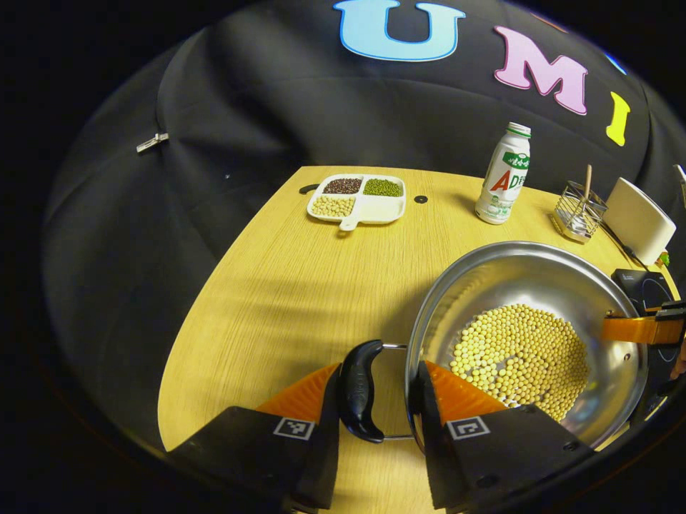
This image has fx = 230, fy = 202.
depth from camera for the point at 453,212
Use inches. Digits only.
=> 14
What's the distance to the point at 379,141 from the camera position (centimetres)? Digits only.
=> 51
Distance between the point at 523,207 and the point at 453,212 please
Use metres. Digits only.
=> 0.19
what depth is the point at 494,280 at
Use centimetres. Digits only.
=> 19
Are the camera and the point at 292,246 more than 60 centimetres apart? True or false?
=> False
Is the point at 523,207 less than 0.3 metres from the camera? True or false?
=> False
